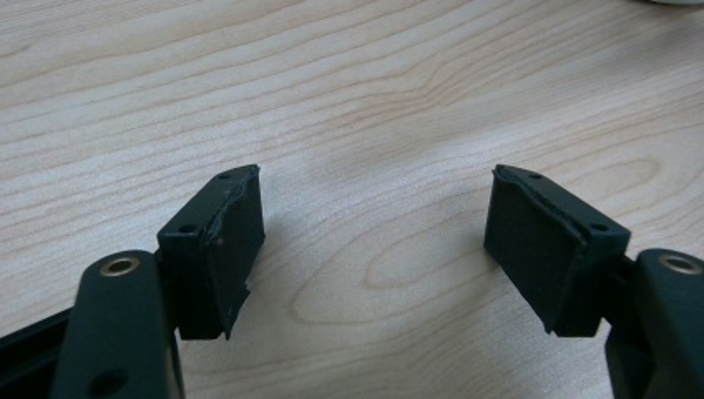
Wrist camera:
How far apart are the point at column 150, row 115 and the point at column 651, row 163 in real space, point to point in cm? Just the number.
Answer: 17.0
Which of these is closer to the viewer: the point at column 651, row 163 or the point at column 422, row 15?
Answer: point at column 651, row 163
Which is farther away in this picture, the point at column 623, row 283 or the point at column 371, row 92?
Answer: point at column 371, row 92
Let me know the depth of the point at column 560, row 55. [cm] Just the number.
Answer: 13.9
Using depth, how far is the point at column 160, row 97 from the point at column 371, row 92 in cm? Just the number.
Answer: 7.4
